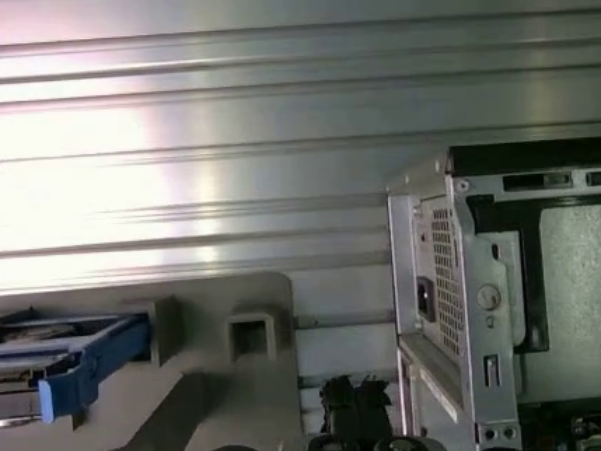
Question: Camera-to-point x=180, y=381 range?
A. 203 mm B. 117 mm C. 352 mm D. 68 mm
Answer: C.

Question: What is the distance between the camera and point x=20, y=217?
A. 379 mm B. 182 mm C. 87 mm
Answer: A.

Question: From where this photo was taken, how far away is point x=100, y=415?
A. 368 mm B. 227 mm
Answer: A.

Question: Estimate depth: point x=111, y=273.
A. 747 mm B. 192 mm C. 378 mm
Answer: C.

Question: From the viewpoint of this shot, is point x=367, y=345 under 170 mm away?
A. Yes B. No
Answer: B.

Question: Depth to point x=465, y=46, please.
A. 374 mm B. 569 mm
Answer: A.

Question: Tell me how far it is between point x=20, y=217 and point x=100, y=415.
A. 71 mm B. 142 mm
Answer: B.

Question: Say the depth of point x=184, y=53.
A. 377 mm B. 560 mm
Answer: A.

